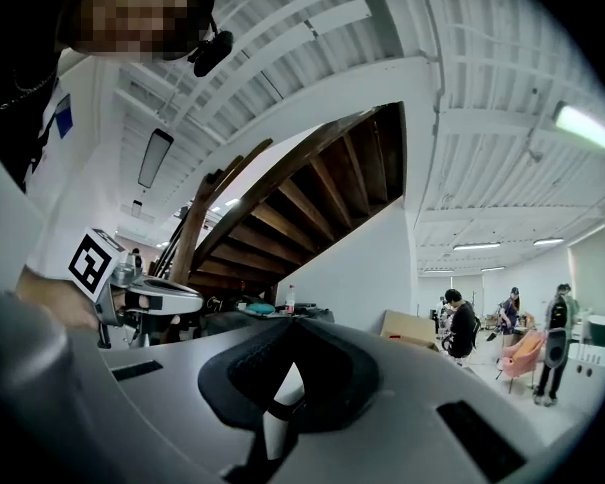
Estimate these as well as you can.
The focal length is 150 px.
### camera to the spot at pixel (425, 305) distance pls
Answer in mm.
4743 millimetres

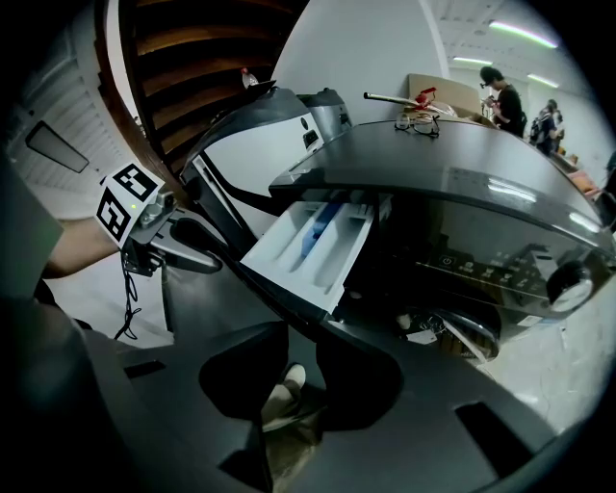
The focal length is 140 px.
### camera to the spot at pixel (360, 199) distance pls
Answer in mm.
156 millimetres

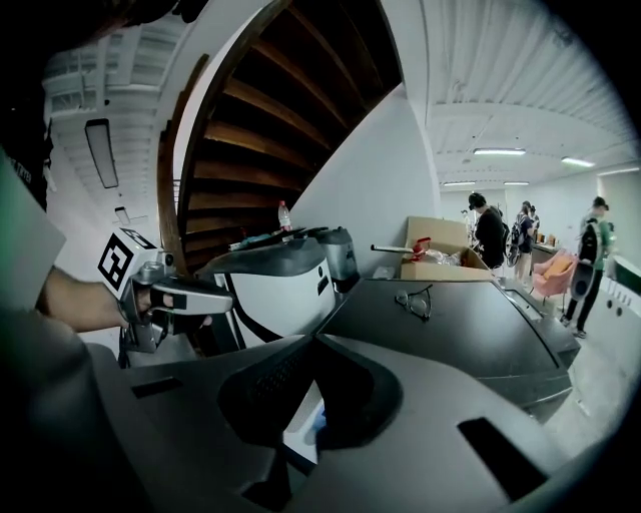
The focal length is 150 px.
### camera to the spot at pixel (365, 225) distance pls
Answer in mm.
1546 millimetres

